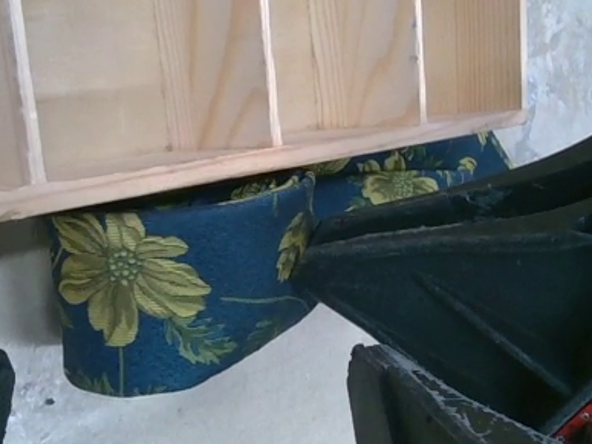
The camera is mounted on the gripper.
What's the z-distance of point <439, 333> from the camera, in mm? ~187mm
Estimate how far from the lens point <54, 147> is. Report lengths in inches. ~8.0in
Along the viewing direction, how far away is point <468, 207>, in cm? ~20.3cm
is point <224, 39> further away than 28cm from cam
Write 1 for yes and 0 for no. 0
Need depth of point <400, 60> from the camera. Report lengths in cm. ~25.2cm
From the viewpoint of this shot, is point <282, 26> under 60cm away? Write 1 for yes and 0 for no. 1
